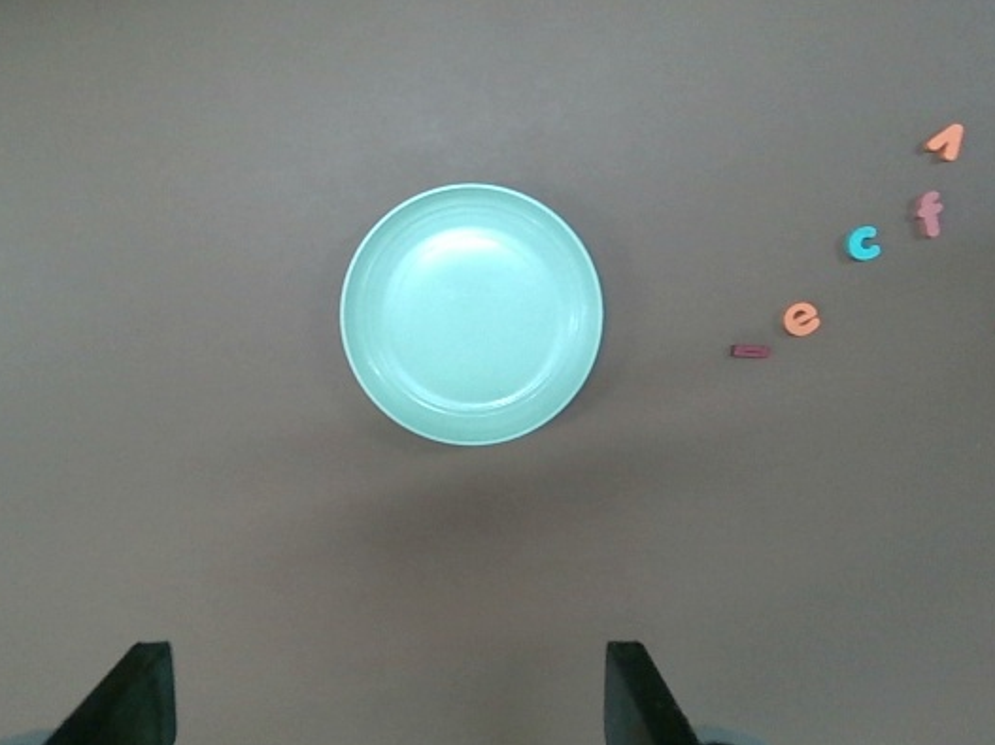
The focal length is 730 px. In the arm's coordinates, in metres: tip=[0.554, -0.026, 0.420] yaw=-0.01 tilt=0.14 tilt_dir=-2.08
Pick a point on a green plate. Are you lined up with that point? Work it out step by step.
Green plate: pixel (472, 306)
Spot straight below the gripper: (460, 348)
Error right in the picture ≈ 0.010 m
Error up in the picture ≈ 0.033 m
Picture right, in the arm's axes = (cos(yaw), sin(yaw)) = (cos(-0.01), sin(-0.01)) = (1.000, -0.010)
Picture up, in the arm's axes = (-sin(yaw), cos(yaw)) = (0.010, 1.000)
Move = error right × picture right + error up × picture up = 0.010 × (1.000, -0.010) + 0.033 × (0.010, 1.000) = (0.010, 0.033) m
New position = tip + move = (0.554, -0.026) + (0.010, 0.033) = (0.564, 0.007) m
Length of the move = √(0.010² + 0.033²) = 0.034 m
Lined up (within 0.02 m)? 0.034 ≥ 0.02, so no
